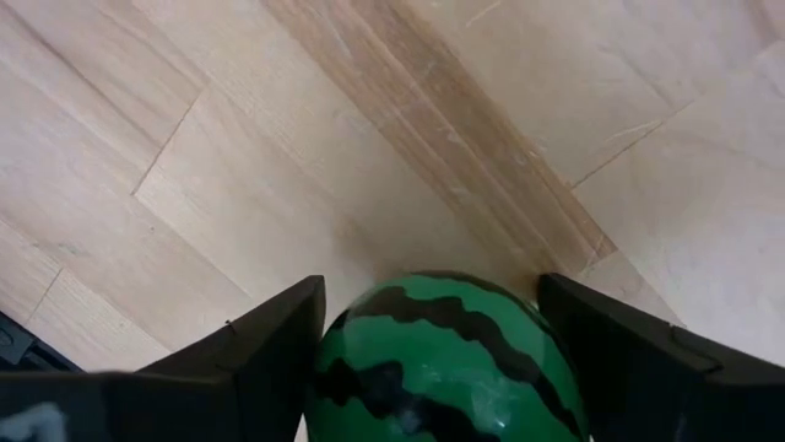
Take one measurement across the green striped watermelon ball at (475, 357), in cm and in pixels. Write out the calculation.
Real size ≈ 4.7 cm
Edges: (318, 357), (564, 357)
Apparent size = 564 − 318 = 246 px
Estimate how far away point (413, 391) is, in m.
0.07
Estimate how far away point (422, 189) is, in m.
0.10
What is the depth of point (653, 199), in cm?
9.2
